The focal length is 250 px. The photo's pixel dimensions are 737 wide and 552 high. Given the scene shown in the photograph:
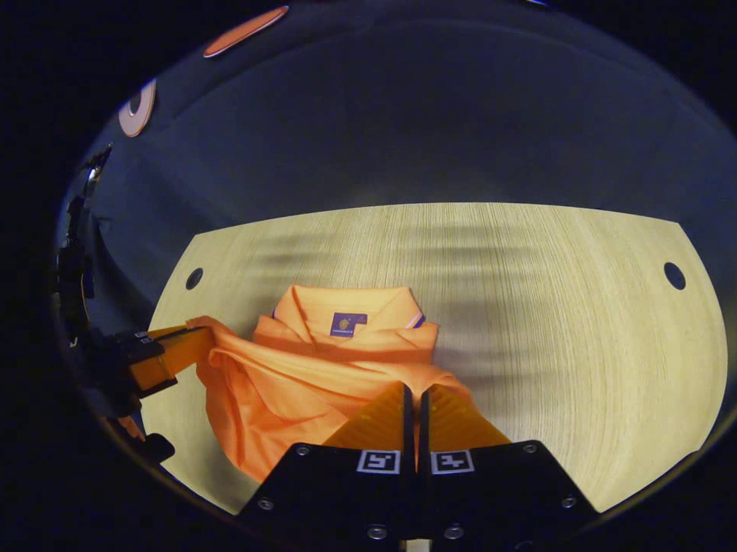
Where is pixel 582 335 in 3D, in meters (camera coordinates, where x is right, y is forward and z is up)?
(0.236, 0.191, -0.076)

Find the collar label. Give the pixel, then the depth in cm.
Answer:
[348, 323], 26.5 cm

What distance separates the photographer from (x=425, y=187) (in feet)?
1.028

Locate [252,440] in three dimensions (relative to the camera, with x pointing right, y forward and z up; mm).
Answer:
(-140, 188, -198)

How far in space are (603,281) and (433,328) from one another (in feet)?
0.801

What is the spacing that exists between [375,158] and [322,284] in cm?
19.2

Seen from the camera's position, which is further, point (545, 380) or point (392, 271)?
point (392, 271)

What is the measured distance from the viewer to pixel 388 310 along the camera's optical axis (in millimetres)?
258

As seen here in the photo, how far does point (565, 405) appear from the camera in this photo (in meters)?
0.162

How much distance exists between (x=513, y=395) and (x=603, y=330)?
0.148m

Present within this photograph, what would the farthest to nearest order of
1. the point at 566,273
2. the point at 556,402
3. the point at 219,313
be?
the point at 219,313 > the point at 566,273 > the point at 556,402

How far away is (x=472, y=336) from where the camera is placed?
0.232m

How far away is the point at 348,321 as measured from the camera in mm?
266

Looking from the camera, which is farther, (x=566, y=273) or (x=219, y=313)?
(x=219, y=313)

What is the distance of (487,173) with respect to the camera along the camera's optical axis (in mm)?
268

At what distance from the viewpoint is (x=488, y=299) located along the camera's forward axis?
0.814 ft

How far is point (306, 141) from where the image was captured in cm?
25.4

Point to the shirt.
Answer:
(287, 383)

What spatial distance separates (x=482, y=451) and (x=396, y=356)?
0.174 metres
